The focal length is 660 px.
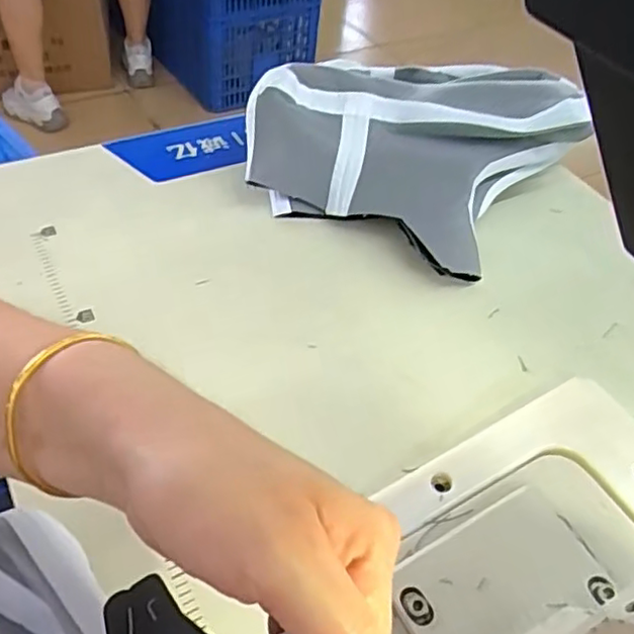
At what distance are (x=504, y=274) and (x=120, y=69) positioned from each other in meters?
2.205

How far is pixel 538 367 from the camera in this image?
1.518ft

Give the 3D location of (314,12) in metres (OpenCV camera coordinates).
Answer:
(-0.007, -1.004, 2.166)

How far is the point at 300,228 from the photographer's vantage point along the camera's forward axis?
55.0 cm

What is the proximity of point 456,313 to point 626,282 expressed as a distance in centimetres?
15.2

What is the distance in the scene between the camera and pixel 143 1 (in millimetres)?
2061

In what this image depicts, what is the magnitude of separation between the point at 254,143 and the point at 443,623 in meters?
0.386

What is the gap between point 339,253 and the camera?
0.535 meters

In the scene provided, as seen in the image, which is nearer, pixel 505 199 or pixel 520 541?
pixel 520 541

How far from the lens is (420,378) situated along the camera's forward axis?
45.8 centimetres

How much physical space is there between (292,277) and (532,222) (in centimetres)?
22.7

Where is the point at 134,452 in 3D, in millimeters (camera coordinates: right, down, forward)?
(-55, 41, 198)

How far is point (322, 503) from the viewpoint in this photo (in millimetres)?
190

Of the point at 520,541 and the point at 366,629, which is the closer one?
the point at 366,629

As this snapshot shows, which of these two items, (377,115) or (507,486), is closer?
(507,486)

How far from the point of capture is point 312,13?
216.2 centimetres

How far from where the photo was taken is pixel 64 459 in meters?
0.234

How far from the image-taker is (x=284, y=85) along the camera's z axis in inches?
21.39

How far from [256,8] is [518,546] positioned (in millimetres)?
2046

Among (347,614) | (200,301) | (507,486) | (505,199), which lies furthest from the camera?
(505,199)

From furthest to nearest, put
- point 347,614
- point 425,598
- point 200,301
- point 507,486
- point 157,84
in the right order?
point 157,84, point 200,301, point 507,486, point 425,598, point 347,614

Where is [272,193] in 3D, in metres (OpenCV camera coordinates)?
(-0.037, -0.103, 0.550)

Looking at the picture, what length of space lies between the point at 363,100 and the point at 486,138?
0.359ft
